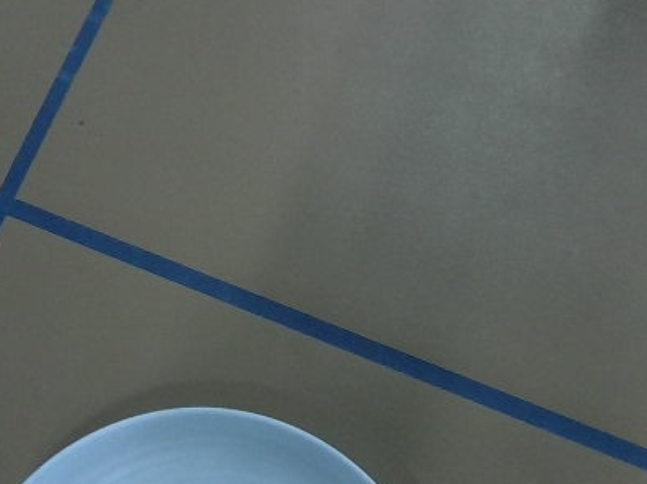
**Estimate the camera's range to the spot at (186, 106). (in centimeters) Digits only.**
41.3

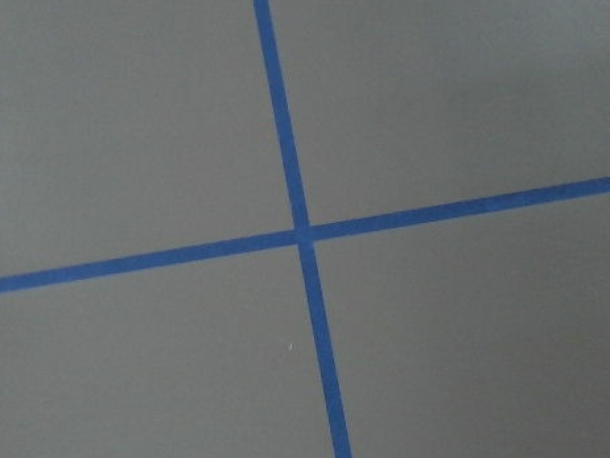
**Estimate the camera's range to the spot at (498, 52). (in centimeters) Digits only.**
40.6

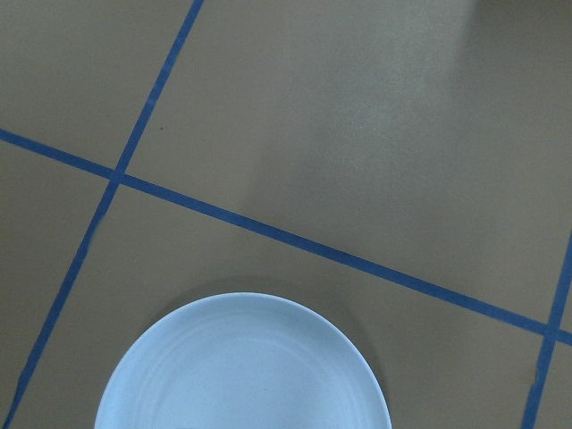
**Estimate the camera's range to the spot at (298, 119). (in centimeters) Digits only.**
38.4

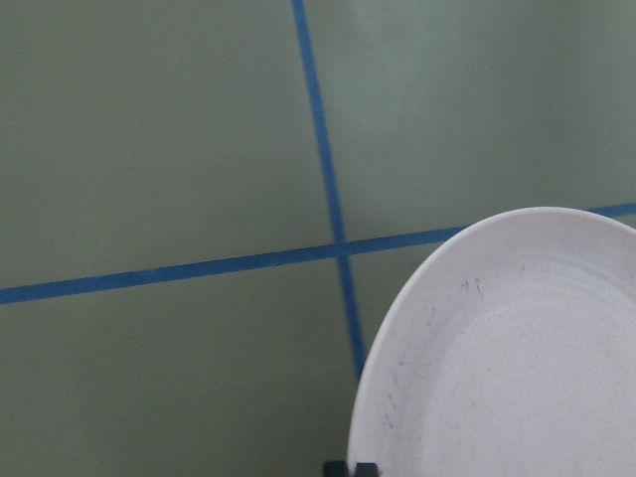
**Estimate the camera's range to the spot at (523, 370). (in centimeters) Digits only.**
21.5

